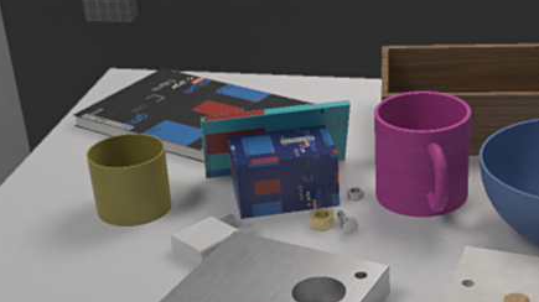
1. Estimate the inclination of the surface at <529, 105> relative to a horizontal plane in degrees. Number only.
90
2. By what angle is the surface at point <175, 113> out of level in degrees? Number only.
0
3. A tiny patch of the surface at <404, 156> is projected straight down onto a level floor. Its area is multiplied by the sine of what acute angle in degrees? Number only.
0
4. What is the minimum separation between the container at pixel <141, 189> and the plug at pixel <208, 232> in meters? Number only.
0.048
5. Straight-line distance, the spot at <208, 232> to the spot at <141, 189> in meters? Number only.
0.073
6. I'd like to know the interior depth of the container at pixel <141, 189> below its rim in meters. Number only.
0.051
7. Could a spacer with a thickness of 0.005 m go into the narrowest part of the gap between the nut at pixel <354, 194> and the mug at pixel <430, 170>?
yep
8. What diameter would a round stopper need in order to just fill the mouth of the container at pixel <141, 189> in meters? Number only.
0.062
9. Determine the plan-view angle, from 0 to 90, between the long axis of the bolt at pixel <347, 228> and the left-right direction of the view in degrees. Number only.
73
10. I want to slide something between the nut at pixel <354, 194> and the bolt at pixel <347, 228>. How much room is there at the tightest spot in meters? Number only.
0.033
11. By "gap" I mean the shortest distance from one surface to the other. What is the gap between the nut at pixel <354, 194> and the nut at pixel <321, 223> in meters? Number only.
0.037
